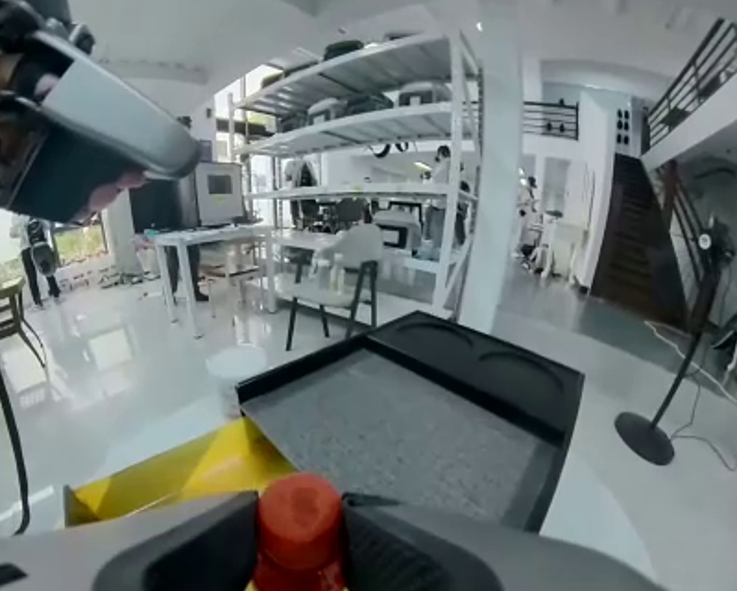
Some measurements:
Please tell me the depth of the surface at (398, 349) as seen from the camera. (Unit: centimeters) Roughly 27 cm.
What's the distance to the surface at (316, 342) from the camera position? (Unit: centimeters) Roughly 191 cm.
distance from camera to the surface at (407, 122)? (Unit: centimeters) Roughly 174 cm.
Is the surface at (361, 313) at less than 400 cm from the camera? Yes.
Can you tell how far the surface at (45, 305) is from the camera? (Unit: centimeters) Roughly 262 cm.
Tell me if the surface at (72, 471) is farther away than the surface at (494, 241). No.
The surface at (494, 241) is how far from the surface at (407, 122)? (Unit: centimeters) Roughly 92 cm.
